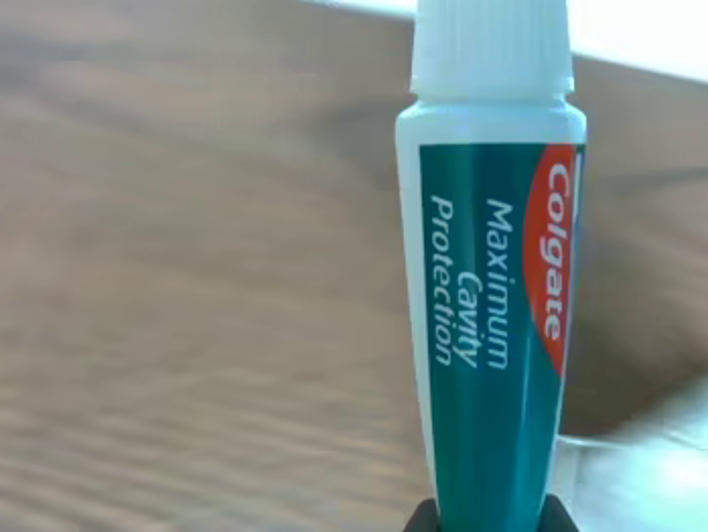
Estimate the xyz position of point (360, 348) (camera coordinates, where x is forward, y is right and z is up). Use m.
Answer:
(0.376, 0.005, -0.046)

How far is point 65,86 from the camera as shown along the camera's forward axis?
0.44m

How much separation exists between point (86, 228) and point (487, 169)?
0.38 metres

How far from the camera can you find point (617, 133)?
0.42 metres

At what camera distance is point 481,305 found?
0.07m

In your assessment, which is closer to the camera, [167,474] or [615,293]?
[167,474]

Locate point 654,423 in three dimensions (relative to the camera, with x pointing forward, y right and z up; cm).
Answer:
(35.2, 17.1, -9.0)

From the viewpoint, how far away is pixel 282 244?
1.311ft

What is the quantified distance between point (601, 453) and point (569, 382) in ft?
0.14

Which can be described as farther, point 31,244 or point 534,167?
point 31,244

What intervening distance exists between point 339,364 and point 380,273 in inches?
2.31

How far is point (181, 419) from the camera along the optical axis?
367 mm

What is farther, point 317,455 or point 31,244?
point 31,244

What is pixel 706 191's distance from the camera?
40.2 cm

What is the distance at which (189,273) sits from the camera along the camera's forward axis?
1.298 feet

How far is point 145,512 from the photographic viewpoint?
1.151ft

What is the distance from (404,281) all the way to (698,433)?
193 millimetres

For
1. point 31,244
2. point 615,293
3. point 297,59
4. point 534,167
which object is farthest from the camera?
point 297,59

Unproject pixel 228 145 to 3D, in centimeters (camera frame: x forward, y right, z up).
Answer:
(42.4, -7.4, 7.3)

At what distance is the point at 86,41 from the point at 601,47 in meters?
0.33

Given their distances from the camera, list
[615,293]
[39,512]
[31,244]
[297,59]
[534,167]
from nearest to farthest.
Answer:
[534,167]
[39,512]
[615,293]
[31,244]
[297,59]

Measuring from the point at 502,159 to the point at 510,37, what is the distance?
1.3 cm

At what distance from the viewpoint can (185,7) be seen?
461 millimetres
